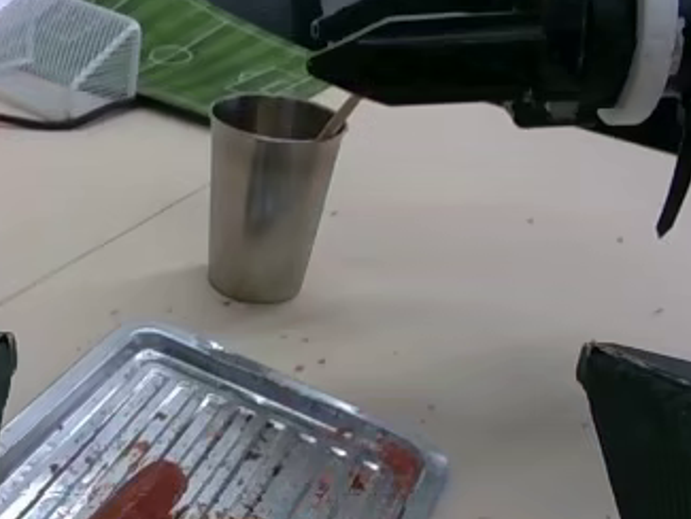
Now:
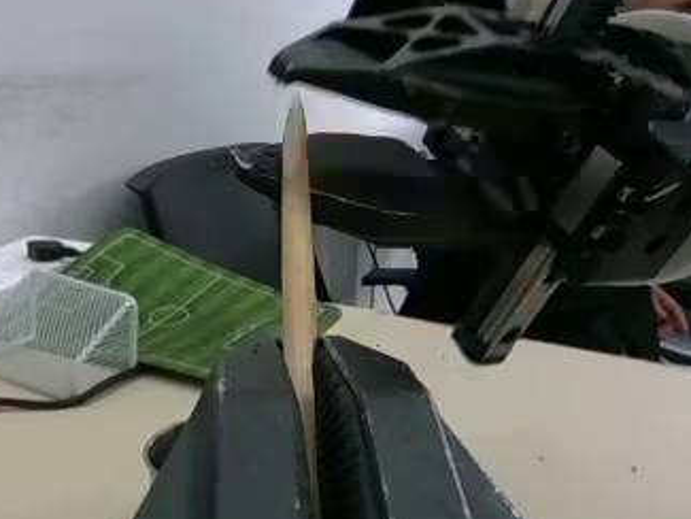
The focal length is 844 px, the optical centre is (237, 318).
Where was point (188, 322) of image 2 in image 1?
[190, 62]
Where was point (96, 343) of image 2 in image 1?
[95, 66]
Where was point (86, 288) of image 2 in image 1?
[88, 9]
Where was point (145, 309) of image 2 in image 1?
[147, 44]
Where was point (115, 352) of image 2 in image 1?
[114, 80]
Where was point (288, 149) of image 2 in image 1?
moved
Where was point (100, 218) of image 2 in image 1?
out of view
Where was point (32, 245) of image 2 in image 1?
out of view
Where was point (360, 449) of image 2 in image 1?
on the gripper
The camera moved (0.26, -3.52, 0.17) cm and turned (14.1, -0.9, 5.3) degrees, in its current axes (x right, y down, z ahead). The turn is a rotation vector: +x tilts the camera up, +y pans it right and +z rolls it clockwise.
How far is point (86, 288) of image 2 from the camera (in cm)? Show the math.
In image 1: (88, 9)
Lens distortion: small
Without the rotation = (88, 9) rotated by (-14.1, 0.9, -5.3) degrees = (92, 243)
Parallax in y = 243 - 288 = -45 px
Pixels from centre = 243 - 318 = -75 px
Depth = (focal length × move down - pixels from centre × move ahead) / parallax = (844 × (-3.52) - (-75) × 0.17) / (-45) = (-2970.88 - (-12.75)) / (-45) = -2958.13 / (-45) = 65.7 cm
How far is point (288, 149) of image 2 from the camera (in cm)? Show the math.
In image 1: it moved, so can't triangulate
Depth ≈ 15.5 cm
